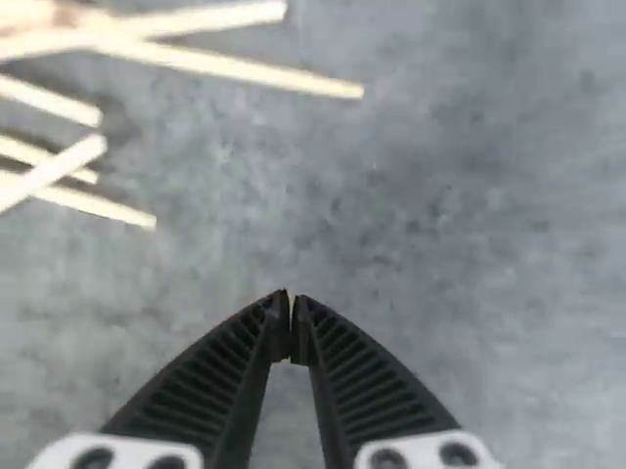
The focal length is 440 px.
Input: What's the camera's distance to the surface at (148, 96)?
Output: Close to 136 millimeters.
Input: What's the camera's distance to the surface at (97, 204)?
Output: Close to 139 millimeters.
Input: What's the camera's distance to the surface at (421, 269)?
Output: Close to 155 millimeters.
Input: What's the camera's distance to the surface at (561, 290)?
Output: Close to 161 millimeters.
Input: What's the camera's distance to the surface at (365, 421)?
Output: Close to 82 millimeters.
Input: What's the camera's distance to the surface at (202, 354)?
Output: Close to 100 millimeters.
